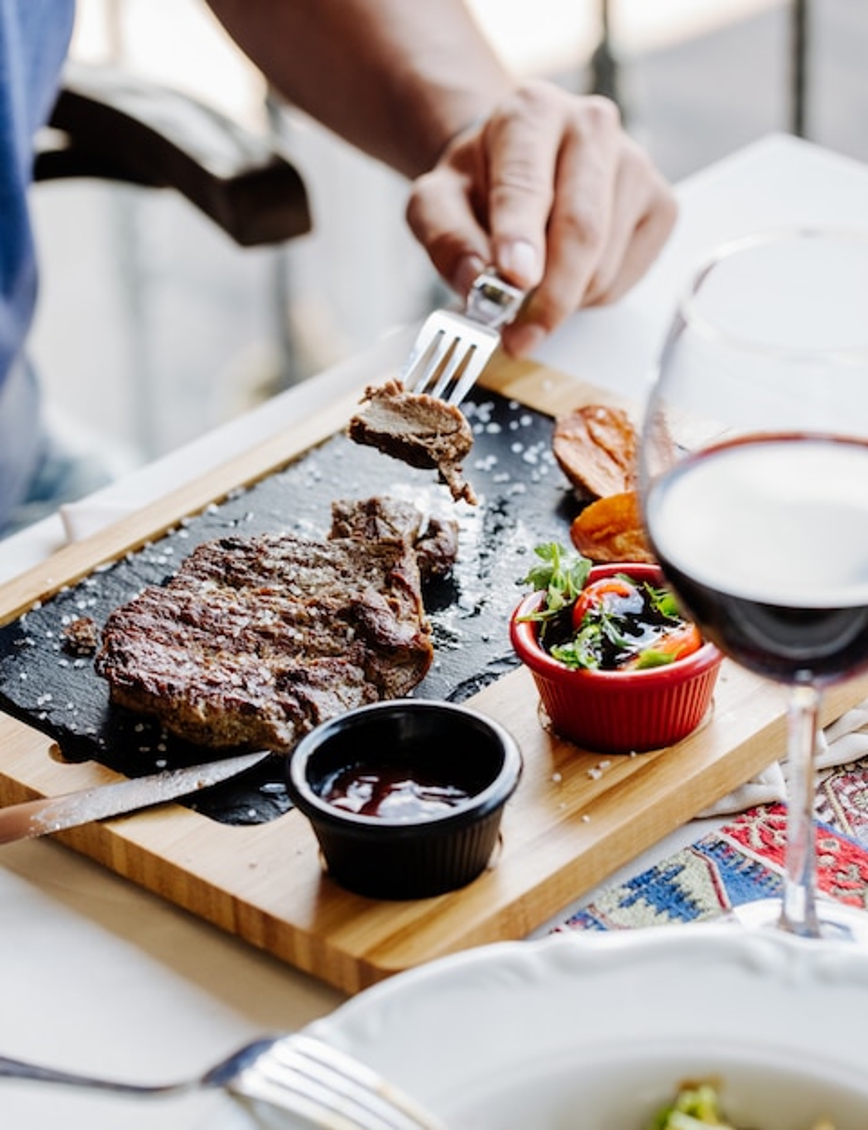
Question: depth from camera for the point at (529,333)
I need it in cm.
Answer: About 121.0 centimeters.

Question: depth from camera for the fork at (461,340)
I need it in cm.
Answer: About 112.1 centimeters.

Question: depth from camera for the point at (540,502)
I need it in cm.
Answer: About 112.7 centimeters.

Question: depth from camera for the steak at (273,634)
I need it in cm.
Answer: About 101.3 centimeters.

Question: depth from camera for the red ceramic bowl at (618,692)
I need it in cm.
Answer: About 95.2 centimeters.

